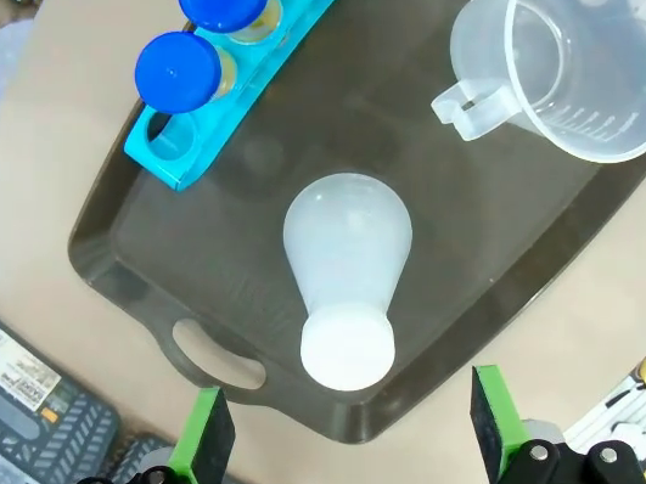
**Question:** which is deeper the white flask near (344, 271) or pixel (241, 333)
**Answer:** pixel (241, 333)

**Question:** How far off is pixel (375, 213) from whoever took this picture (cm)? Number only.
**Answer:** 24.7

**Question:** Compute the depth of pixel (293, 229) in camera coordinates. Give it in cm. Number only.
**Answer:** 26.2

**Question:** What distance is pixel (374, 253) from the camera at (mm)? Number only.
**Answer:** 216

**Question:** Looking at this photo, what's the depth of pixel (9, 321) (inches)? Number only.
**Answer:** 14.0

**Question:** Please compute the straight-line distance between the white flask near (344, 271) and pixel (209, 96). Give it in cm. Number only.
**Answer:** 9.4

